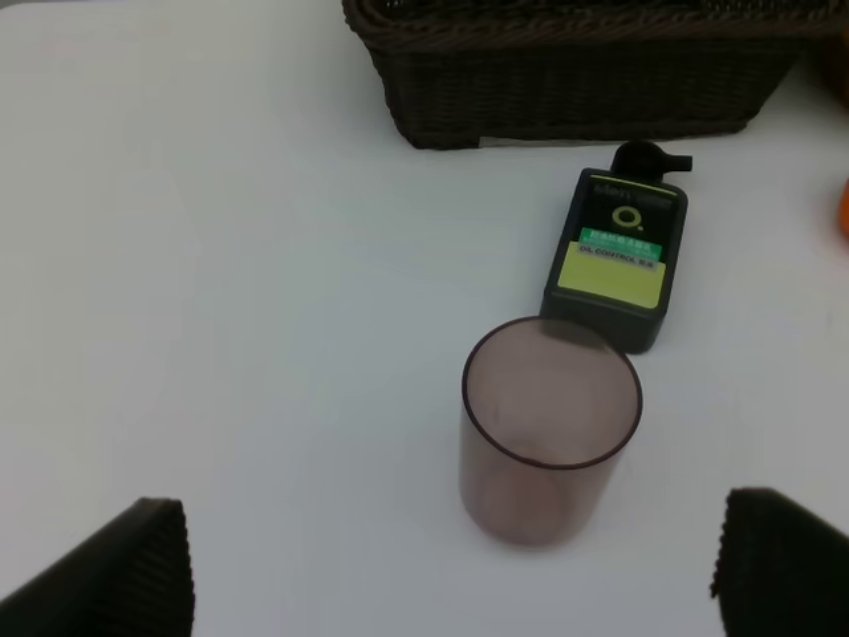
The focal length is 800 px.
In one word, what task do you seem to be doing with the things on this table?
Tidying
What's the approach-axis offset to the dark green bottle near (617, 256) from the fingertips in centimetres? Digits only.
31.1
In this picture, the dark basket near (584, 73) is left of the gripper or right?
right
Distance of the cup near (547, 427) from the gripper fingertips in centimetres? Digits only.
26.2
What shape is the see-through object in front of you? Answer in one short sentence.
It is a cylinder that narrows slightly towards its base.
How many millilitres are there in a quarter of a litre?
250 millilitres
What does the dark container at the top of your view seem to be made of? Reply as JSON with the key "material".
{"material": "wicker"}
